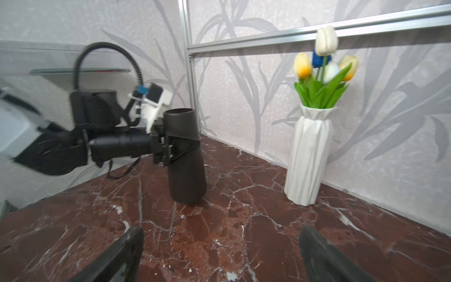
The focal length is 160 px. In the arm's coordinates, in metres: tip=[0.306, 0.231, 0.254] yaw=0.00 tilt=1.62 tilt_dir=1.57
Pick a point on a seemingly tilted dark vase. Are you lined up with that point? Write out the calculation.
Seemingly tilted dark vase: pixel (188, 180)
Spot straight below the gripper: below the image
Offset right in the image ≈ -0.082 m
Offset up in the image ≈ 0.254 m
Image right, in the arm's axes = (cos(yaw), sin(yaw)) = (cos(0.00), sin(0.00)) = (1.000, 0.000)
Image up, in the arm's axes = (-sin(yaw), cos(yaw)) = (0.000, 1.000)
Move = offset right * image right + offset up * image up = -0.082 * (1.000, 0.000) + 0.254 * (0.000, 1.000) = (-0.082, 0.254) m
New position = tip + move = (0.306, 0.231) + (-0.082, 0.254) = (0.224, 0.485) m
Length of the move = sqrt((-0.082)^2 + 0.254^2) = 0.267 m
Lined up (within 0.02 m)? 0.267 >= 0.02, so no
